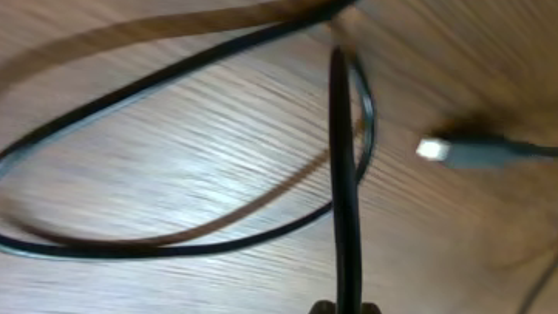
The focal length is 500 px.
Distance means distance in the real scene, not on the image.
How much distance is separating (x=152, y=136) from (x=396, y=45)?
2.50 inches

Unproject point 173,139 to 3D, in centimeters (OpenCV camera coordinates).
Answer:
(-2.4, -0.4, 12.4)

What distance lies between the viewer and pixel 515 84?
0.15 meters

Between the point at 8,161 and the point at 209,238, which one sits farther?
the point at 209,238

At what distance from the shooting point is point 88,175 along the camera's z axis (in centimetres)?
12.4

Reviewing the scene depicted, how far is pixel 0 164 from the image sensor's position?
115mm

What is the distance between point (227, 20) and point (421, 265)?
0.15m

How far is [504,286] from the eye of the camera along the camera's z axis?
264mm

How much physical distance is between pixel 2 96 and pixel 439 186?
0.436 ft

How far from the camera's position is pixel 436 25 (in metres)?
0.12

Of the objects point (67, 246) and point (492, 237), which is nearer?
point (67, 246)

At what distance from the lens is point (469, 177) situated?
0.18 meters

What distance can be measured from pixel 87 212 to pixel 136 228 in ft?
0.04

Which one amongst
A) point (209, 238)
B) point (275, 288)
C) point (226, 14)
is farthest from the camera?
point (275, 288)

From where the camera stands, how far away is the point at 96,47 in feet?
0.34

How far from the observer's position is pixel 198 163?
0.431ft

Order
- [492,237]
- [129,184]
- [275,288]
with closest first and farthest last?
[129,184] < [275,288] < [492,237]

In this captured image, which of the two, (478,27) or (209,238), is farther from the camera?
(209,238)

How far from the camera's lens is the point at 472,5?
0.12m

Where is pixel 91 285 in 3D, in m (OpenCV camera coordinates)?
(-0.052, 0.036, 0.151)

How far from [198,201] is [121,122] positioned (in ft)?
0.11

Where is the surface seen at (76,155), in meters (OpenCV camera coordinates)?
(-0.044, 0.000, 0.119)

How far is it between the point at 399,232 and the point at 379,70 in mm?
80
